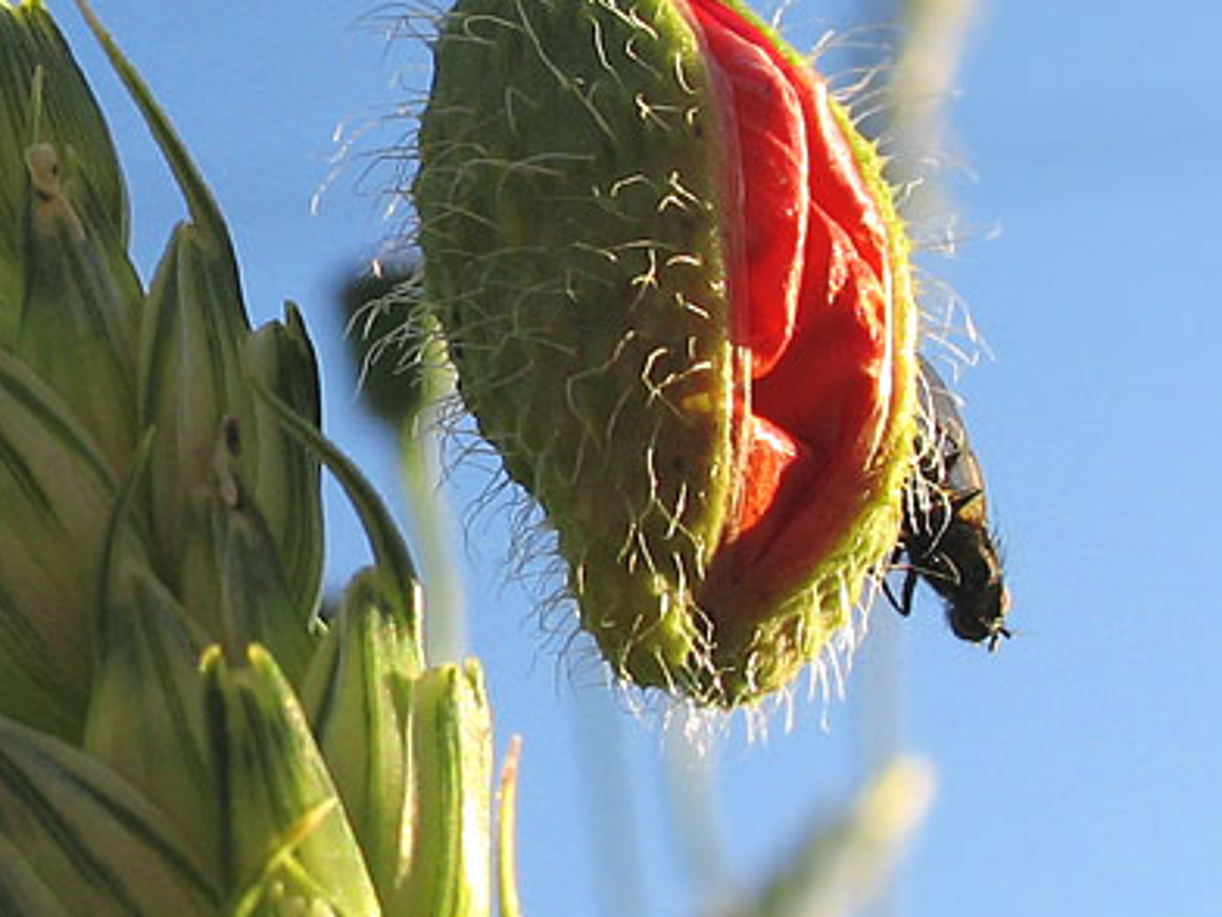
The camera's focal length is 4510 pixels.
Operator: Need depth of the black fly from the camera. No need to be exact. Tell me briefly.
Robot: 5 inches or so.
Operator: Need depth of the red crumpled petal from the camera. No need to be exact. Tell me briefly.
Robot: 5 inches or so.
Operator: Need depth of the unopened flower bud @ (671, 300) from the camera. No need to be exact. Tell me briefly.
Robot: 4 inches or so.
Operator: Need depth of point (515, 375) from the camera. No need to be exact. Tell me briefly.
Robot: 5 inches or so.
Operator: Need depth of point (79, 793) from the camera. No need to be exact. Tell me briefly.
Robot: 4 inches or so.
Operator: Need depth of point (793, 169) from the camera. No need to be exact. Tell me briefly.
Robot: 5 inches or so.
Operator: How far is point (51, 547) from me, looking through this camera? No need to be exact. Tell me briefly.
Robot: Its depth is about 4 inches.
